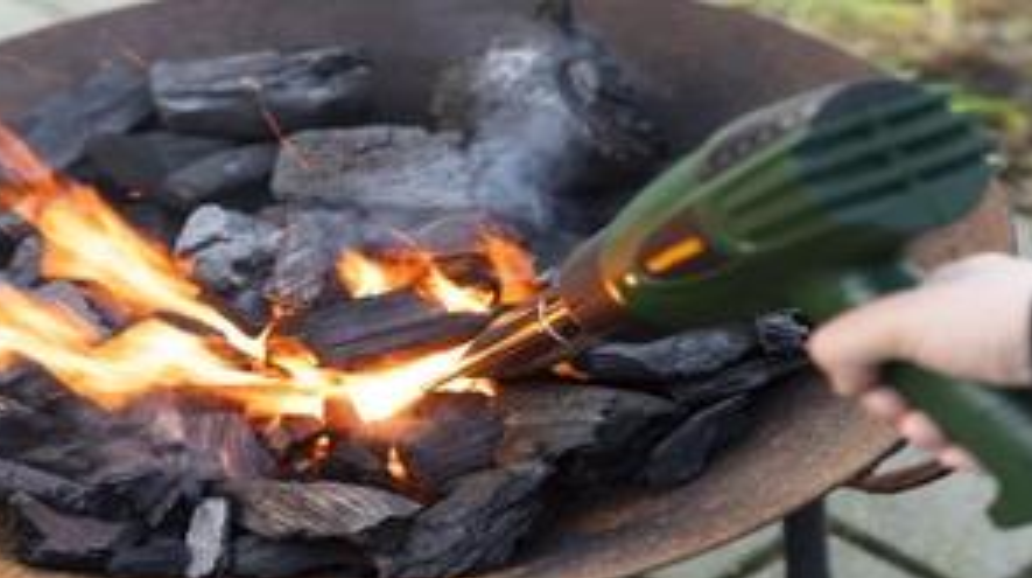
For the burning charcoal @ 264,92, the width is 0.04 metres.
The distance from the camera to the burning charcoal @ 264,92 is 1.82 metres.
From one end to the other, the burning charcoal @ 264,92 is roughly 0.12 metres.
The vector from the burning charcoal @ 264,92 to the heat gun handle @ 995,425 has a length of 0.62 metres.
The heat gun handle sits 1.32 metres from the camera.
